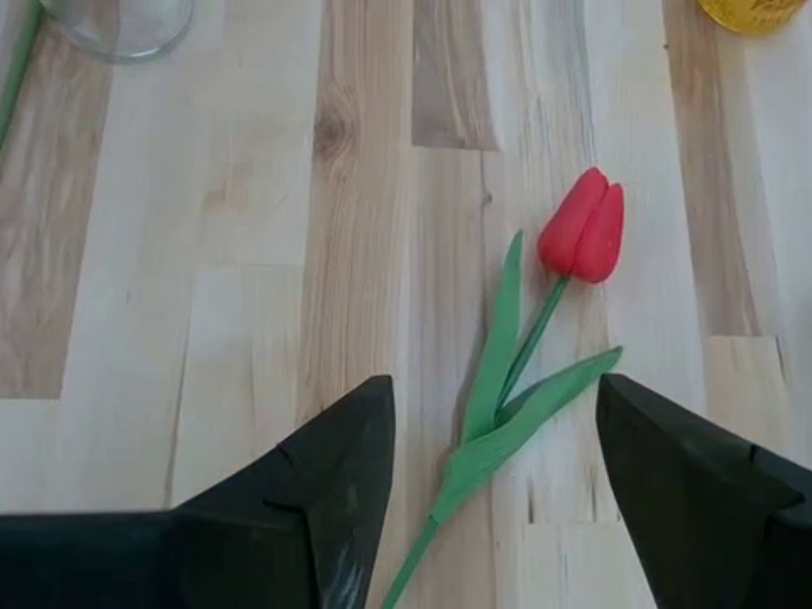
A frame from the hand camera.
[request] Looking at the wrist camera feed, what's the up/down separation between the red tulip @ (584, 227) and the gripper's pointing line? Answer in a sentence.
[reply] Relative to where the jaws point in the wrist view, the red tulip @ (584, 227) is 1.0 centimetres up.
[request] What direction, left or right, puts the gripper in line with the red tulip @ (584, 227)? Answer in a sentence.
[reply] To center on the red tulip @ (584, 227), the arm must translate right.
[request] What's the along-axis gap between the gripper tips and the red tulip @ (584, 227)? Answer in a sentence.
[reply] For the fingertips to be even with the red tulip @ (584, 227), the arm must advance 11.7 centimetres.
